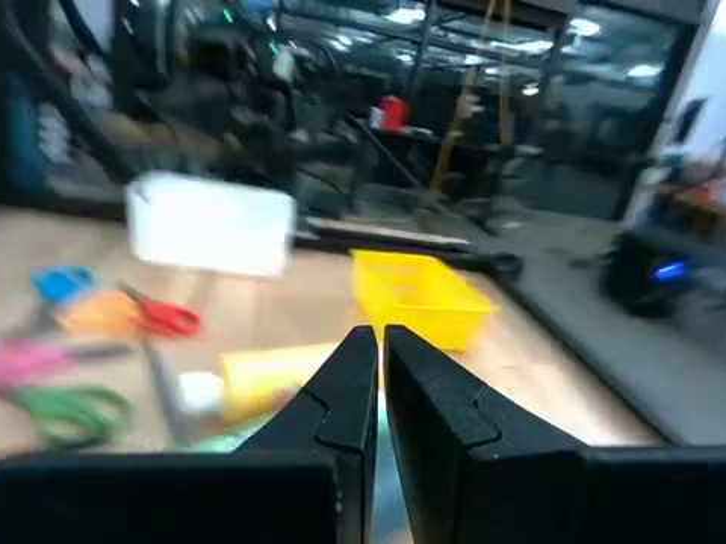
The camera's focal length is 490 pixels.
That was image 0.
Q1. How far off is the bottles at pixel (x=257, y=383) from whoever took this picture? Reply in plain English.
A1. From where the picture was taken, the bottles at pixel (x=257, y=383) are about 0.34 m away.

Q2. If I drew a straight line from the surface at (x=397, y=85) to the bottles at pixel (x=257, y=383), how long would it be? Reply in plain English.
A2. The vector from the surface at (x=397, y=85) to the bottles at pixel (x=257, y=383) has a length of 4.13 m.

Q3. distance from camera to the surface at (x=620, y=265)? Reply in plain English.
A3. The z-distance from the camera to the surface at (x=620, y=265) is 3.46 m.

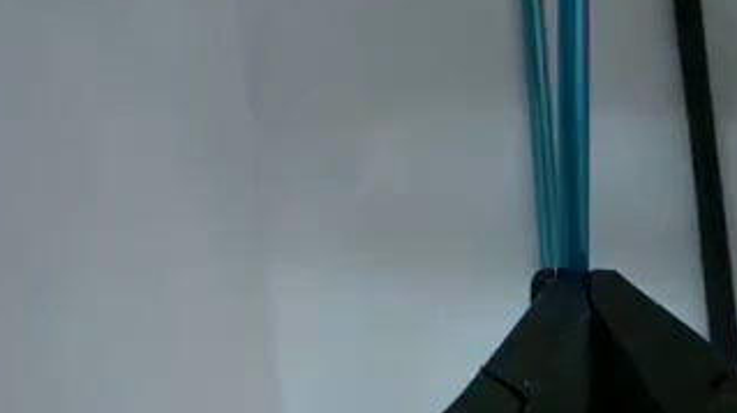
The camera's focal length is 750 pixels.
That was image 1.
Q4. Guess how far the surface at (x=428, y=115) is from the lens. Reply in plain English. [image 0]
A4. The photo places the surface at (x=428, y=115) at a depth of 4.26 m.

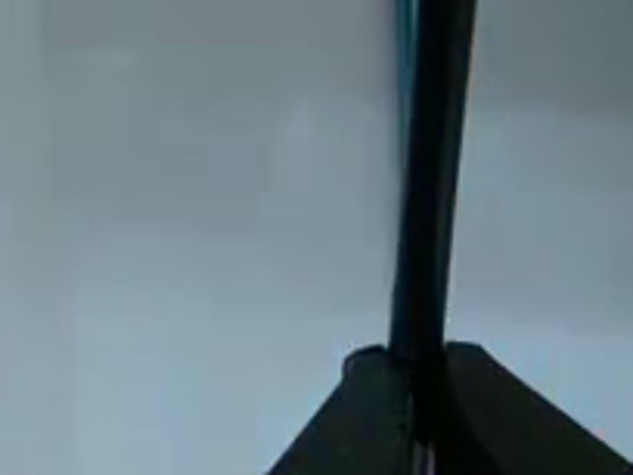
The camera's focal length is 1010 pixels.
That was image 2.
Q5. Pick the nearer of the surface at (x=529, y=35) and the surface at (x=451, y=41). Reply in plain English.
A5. Out of the surface at (x=529, y=35) and the surface at (x=451, y=41), closest to the camera is the surface at (x=451, y=41).

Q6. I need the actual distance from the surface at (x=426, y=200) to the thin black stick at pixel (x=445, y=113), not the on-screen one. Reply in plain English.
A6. Straight-line distance, the surface at (x=426, y=200) to the thin black stick at pixel (x=445, y=113): 0.01 m.

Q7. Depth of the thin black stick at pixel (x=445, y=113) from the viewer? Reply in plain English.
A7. The thin black stick at pixel (x=445, y=113) is at a depth of 0.09 m.

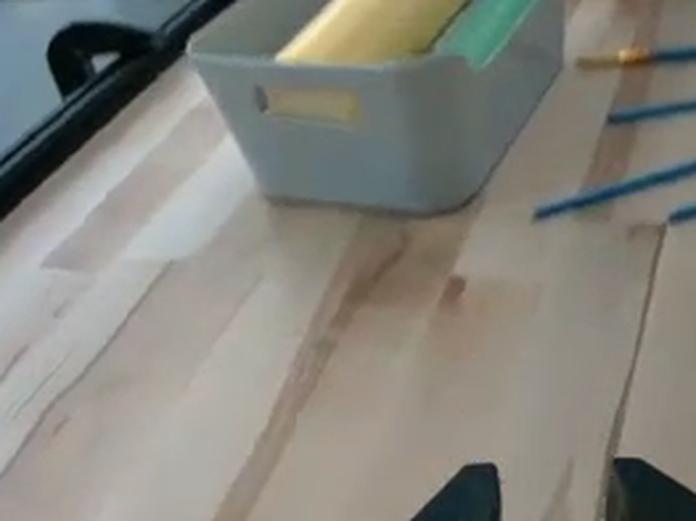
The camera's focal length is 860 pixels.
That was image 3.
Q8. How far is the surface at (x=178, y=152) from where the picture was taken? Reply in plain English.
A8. The camera sees the surface at (x=178, y=152) at a depth of 0.53 m.

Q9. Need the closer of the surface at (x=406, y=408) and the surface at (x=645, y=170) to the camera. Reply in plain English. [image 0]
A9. Of the surface at (x=406, y=408) and the surface at (x=645, y=170), the lower depth value goes to the surface at (x=406, y=408).

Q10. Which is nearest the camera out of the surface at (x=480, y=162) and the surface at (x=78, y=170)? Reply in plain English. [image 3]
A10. Between the surface at (x=480, y=162) and the surface at (x=78, y=170), the one more in the foreground is the surface at (x=480, y=162).

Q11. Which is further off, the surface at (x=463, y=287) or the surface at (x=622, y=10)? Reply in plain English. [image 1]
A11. Of the surface at (x=463, y=287) and the surface at (x=622, y=10), the one farther from the camera is the surface at (x=463, y=287).

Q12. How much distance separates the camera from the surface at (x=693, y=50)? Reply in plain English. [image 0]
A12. From the lens, the surface at (x=693, y=50) is about 4.44 m away.

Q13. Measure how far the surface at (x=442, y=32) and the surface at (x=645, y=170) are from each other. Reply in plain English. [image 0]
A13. Between the surface at (x=442, y=32) and the surface at (x=645, y=170), the distance is 2.43 m.

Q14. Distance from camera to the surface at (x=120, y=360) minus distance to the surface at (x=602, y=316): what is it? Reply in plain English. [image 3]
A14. Relative to the camera, the surface at (x=120, y=360) is deeper than the surface at (x=602, y=316) by 0.05 m.

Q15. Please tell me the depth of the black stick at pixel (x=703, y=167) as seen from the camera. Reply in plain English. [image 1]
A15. The estimated depth of the black stick at pixel (x=703, y=167) from the camera is 0.15 m.

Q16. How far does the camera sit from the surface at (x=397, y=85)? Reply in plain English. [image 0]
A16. The surface at (x=397, y=85) has a depth from the camera of 4.11 m.

